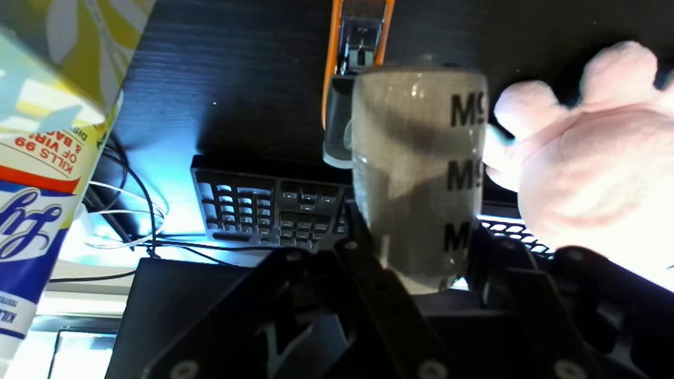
**Estimate the camera's range to the surface at (294,156).
[A] 3.2 inches [B] 14.8 inches [C] 6.8 inches [D] 1.5 inches**
[B]

**I need to know if the surface at (490,305) is closer than 9 inches to the camera.
[A] No [B] Yes**
[B]

**Which is the more faraway one, the wipes canister at (31,226) or the surface at (255,263)?
[A] the wipes canister at (31,226) [B] the surface at (255,263)**
[B]

**Range to the brown cup at (416,157)?
[A] 10.7 inches [B] 5.1 inches [C] 7.4 inches**
[B]

**What's the distance between the surface at (4,275) and the brown cup at (416,157)?
[A] 8.5 inches [B] 4.9 inches**
[A]

**Which one is more distant from the lens: the surface at (4,275) or the surface at (547,90)?
[A] the surface at (547,90) [B] the surface at (4,275)**
[A]

